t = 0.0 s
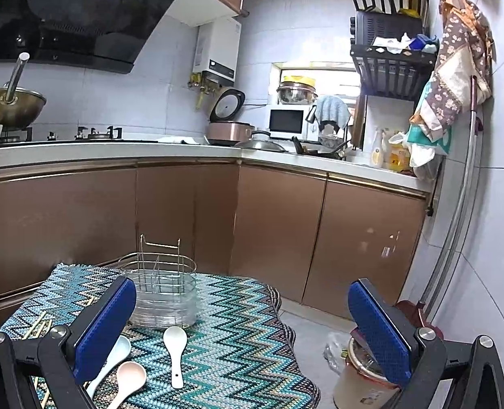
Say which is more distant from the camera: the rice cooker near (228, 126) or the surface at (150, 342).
rice cooker near (228, 126)
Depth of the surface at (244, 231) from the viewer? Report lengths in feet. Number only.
4.2
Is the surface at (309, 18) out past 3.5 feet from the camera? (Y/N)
Y.
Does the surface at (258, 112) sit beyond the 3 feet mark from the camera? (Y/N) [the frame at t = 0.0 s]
Y.
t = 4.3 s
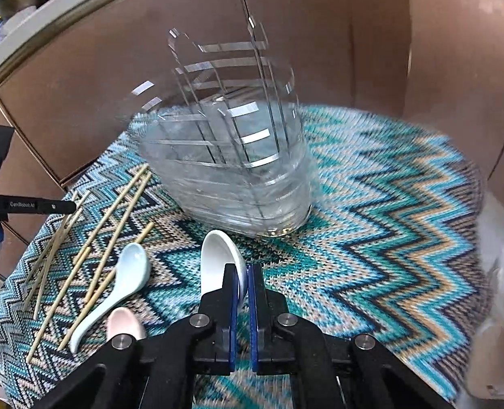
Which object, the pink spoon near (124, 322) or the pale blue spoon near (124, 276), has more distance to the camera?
pale blue spoon
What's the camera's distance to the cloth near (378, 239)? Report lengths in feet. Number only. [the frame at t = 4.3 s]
0.7
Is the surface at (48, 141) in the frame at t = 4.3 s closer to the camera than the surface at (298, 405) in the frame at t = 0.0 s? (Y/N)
N.
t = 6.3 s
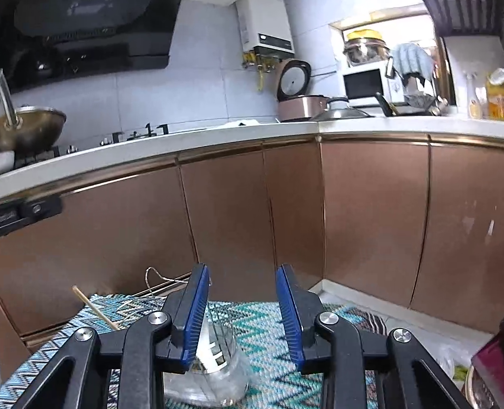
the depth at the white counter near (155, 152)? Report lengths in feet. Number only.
1.8
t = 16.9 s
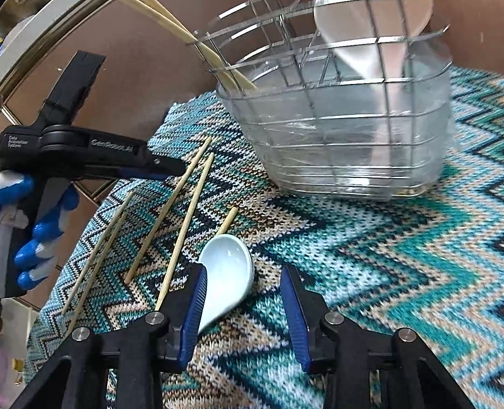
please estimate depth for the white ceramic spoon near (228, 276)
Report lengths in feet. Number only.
0.5
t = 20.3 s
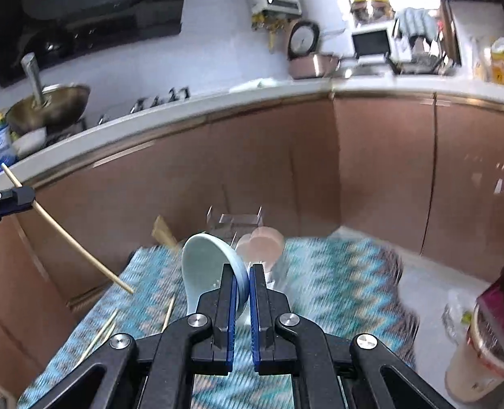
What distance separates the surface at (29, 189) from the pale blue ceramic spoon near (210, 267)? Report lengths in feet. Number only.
0.6
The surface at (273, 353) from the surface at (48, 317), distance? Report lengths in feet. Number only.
2.4
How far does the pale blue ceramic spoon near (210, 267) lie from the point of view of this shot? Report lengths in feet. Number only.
0.4
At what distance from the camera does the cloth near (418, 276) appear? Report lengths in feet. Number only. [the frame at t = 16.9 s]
0.4
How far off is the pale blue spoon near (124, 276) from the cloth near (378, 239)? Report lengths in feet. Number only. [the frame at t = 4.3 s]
0.8
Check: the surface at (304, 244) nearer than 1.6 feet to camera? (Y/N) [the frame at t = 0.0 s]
N.
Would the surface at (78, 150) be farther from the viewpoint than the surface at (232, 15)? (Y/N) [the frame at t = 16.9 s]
N.
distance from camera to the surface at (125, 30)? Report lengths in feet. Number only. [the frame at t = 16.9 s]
1.0
